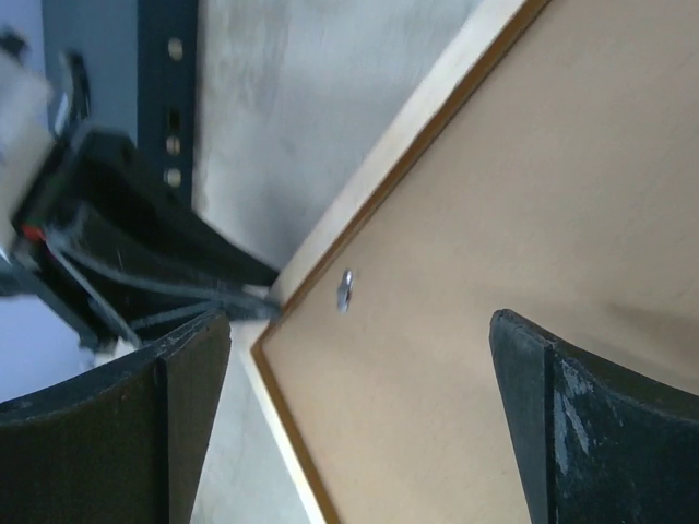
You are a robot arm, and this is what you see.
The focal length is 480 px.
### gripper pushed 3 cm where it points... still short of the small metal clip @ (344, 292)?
yes

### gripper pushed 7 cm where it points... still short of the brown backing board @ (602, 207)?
no

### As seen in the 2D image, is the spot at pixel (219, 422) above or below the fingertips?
below

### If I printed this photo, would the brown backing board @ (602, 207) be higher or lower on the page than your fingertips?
higher

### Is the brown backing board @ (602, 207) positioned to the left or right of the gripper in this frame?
right

